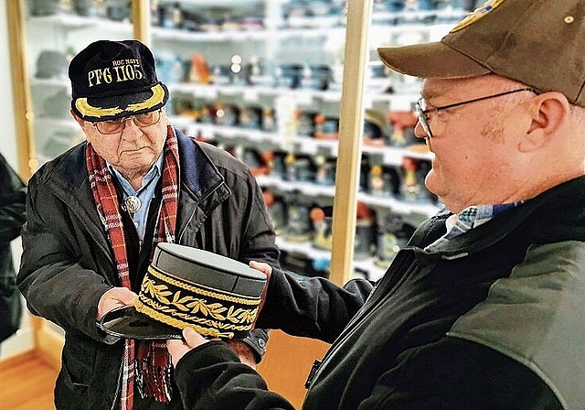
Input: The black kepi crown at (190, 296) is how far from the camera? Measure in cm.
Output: 112 centimetres.
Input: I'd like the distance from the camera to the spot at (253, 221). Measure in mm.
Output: 1513 millimetres.
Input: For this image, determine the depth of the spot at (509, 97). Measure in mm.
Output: 985 millimetres.
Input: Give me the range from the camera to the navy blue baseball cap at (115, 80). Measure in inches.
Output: 54 inches.
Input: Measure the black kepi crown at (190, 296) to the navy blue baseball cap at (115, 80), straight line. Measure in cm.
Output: 44 centimetres.
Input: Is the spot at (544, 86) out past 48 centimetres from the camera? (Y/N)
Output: Y.
